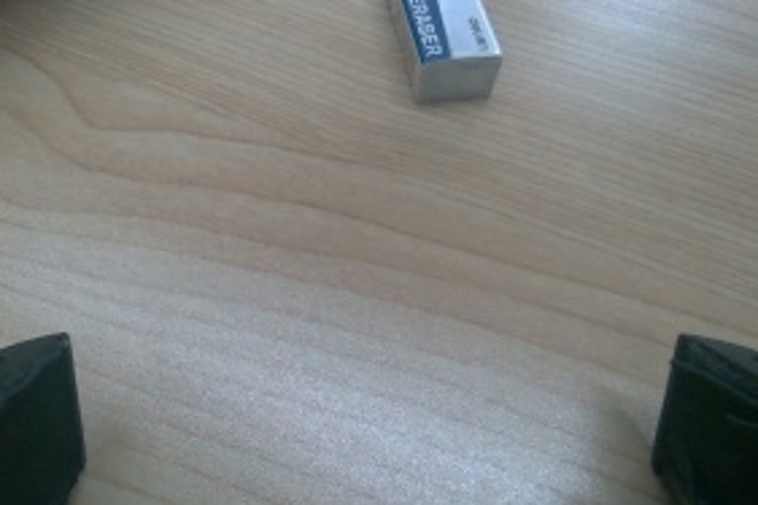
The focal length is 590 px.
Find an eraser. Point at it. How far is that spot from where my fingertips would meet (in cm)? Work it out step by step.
Where the fingertips would meet: pixel (361, 355), depth ≈ 11.2 cm
Eraser: pixel (443, 31), depth ≈ 12.7 cm
Ahead = object depth − fingertip depth = 12.7 − 11.2 = 1.5 cm
Right of the fingertips ≈ 1.9 cm
Down from the fingertips ≈ -6.9 cm
Distance = √(ahead² + right² + down²) = √(1.5² + 1.9² + (-6.9)²) = 7.3 cm
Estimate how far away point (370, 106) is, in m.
0.132
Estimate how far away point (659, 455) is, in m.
0.093
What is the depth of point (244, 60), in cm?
13.9
